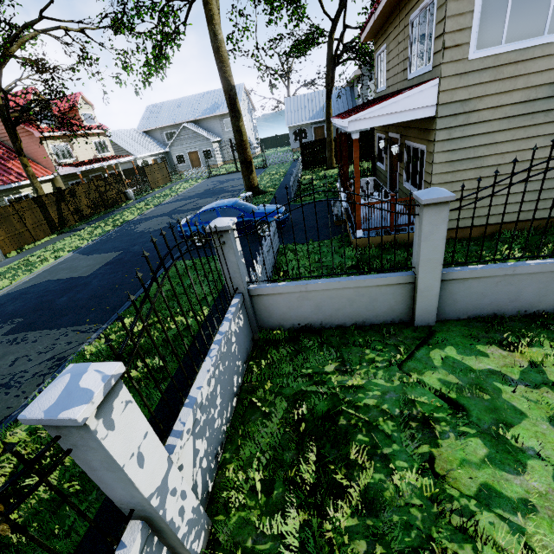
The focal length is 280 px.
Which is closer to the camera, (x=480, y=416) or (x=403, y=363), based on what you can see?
(x=480, y=416)

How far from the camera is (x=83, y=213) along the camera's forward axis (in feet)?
67.8

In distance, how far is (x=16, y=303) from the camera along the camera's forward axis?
9.77 m

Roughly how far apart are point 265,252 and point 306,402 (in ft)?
13.2

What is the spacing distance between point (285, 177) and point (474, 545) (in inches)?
867

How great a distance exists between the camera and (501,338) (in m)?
4.31

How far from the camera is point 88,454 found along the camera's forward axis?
74.2 inches

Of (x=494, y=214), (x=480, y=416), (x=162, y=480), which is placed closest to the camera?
(x=162, y=480)

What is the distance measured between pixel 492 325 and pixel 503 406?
5.42 ft

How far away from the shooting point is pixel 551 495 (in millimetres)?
2684

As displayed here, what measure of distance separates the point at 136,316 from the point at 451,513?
3.50 m

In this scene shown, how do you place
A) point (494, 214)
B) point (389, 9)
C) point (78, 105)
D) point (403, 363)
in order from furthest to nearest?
point (78, 105)
point (389, 9)
point (494, 214)
point (403, 363)

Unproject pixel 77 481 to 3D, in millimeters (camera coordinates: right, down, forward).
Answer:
(-2667, 2737, 3703)

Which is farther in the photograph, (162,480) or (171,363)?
(171,363)

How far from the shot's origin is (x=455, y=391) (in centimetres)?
378

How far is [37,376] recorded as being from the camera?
6055 mm

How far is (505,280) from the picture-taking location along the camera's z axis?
4.50 meters

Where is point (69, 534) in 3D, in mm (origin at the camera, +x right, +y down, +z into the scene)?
(-2428, 3016, 3244)

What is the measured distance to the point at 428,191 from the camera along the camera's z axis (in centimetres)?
398

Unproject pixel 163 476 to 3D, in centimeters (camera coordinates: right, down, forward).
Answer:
(-96, 169, 234)

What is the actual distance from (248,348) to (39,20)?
74.5 ft

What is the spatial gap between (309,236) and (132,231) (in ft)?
36.9

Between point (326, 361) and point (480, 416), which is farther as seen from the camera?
point (326, 361)
